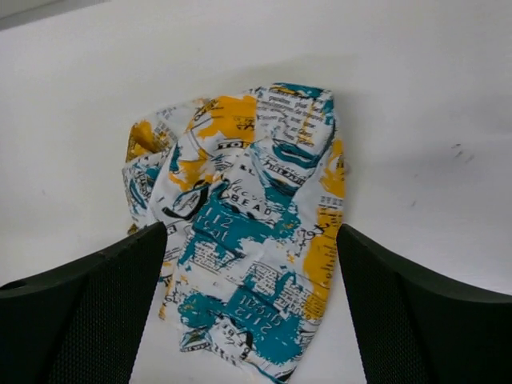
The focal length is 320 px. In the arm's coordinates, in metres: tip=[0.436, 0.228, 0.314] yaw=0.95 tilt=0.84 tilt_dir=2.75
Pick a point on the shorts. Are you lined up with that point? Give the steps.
Shorts: pixel (248, 240)
Going straight down, the gripper lands at: (308, 195)
Offset right in the picture ~ -0.076 m
Offset up in the picture ~ -0.059 m
Picture right, in the arm's axes = (cos(yaw), sin(yaw)) = (cos(0.95), sin(0.95)) = (0.582, 0.813)
Picture up, in the arm's axes = (-sin(yaw), cos(yaw)) = (-0.813, 0.582)
Move = offset right * picture right + offset up * picture up = -0.076 * (0.582, 0.813) + (-0.059) * (-0.813, 0.582) = (0.004, -0.096) m
New position = tip + move = (0.436, 0.228) + (0.004, -0.096) = (0.440, 0.132) m
Length of the move = sqrt(0.004**2 + (-0.096)**2) = 0.096 m
Lined up (within 0.02 m)? 0.096 >= 0.02, so no
